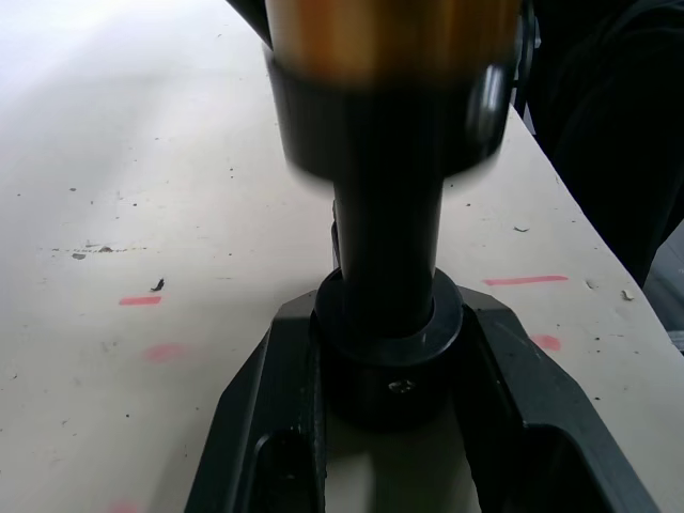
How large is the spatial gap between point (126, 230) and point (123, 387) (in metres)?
0.058

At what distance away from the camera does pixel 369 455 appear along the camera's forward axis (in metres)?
0.083

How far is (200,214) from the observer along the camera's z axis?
13.7 cm

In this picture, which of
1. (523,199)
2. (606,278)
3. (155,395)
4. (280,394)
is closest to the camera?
(280,394)

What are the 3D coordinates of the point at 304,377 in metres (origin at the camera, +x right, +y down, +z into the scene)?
(-0.006, 0.019, 0.064)

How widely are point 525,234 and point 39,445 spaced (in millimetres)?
132

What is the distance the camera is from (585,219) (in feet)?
0.435

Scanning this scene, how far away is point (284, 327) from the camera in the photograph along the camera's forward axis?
0.075 metres

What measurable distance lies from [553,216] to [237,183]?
4.14 inches

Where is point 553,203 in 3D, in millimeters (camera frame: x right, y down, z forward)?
(68, -16, 134)

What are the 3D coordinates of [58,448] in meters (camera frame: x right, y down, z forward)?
(-0.058, 0.040, 0.085)

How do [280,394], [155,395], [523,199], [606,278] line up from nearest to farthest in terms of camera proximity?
[280,394], [155,395], [606,278], [523,199]

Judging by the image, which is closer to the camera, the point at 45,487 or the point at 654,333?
the point at 45,487

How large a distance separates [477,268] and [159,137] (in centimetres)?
13.8

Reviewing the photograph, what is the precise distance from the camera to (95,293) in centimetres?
11.5

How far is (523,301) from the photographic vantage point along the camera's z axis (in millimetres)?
107

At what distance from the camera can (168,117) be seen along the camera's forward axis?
0.608ft

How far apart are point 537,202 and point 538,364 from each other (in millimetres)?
85

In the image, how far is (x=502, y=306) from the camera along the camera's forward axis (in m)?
0.077

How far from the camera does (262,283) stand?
0.375ft

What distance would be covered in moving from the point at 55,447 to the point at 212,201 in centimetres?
8.2

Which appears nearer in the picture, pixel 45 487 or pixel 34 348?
pixel 45 487

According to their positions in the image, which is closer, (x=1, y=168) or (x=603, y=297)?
(x=603, y=297)
